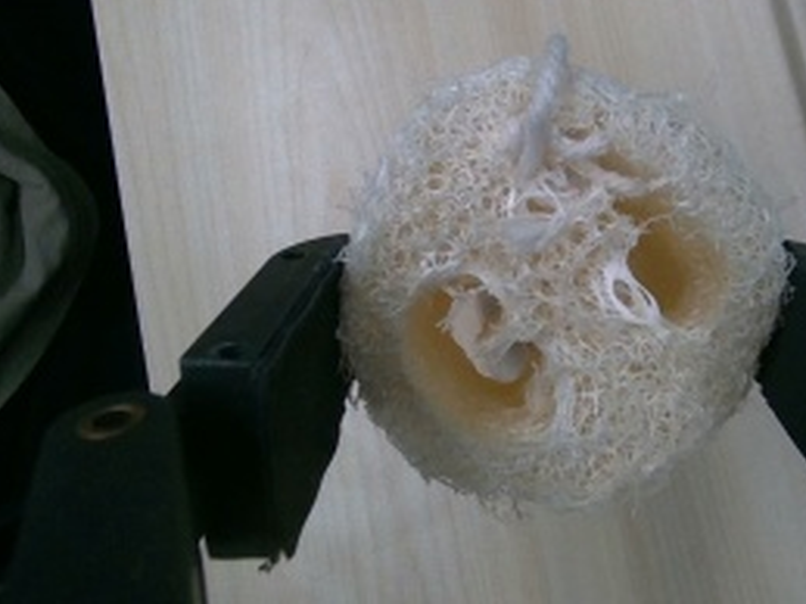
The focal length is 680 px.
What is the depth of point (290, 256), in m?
0.092
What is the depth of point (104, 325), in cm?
32.8
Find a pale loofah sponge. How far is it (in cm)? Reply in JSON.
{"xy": [567, 263], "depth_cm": 7.6}
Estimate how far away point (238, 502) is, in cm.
6.9
